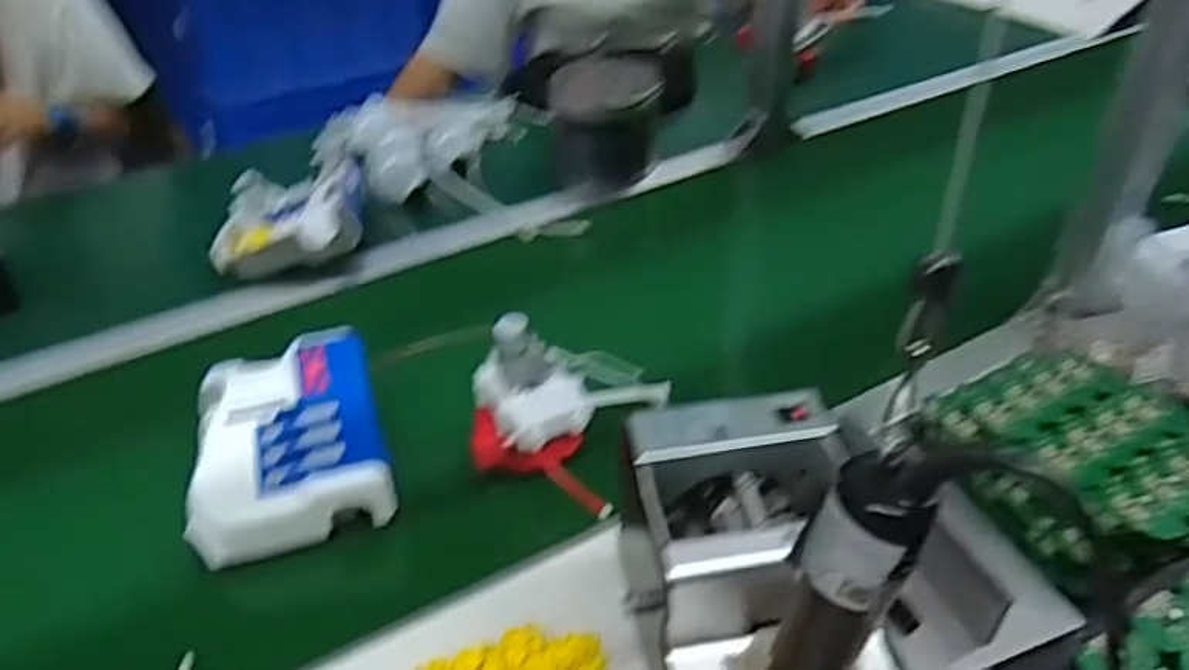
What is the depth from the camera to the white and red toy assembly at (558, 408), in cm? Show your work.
Opposite edges: (494, 323), (666, 403)
Real size across the line of sight ≈ 14.8 cm
Size in the image = √((666 − 494)² + (403 − 323)²) = 190 px
Focal length ≈ 880 px
Depth = focal length × real size ÷ size in the image = 880 × 14.8 ÷ 190 = 68.5 cm
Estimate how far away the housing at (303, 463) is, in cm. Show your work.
Opposite edges: (184, 504), (388, 453)
Real size across the line of sight ≈ 16.6 cm
Size in the image = √((388 − 184)² + (504 − 453)²) = 210 px
Depth = focal length × real size ÷ size in the image = 880 × 16.6 ÷ 210 = 69.6 cm
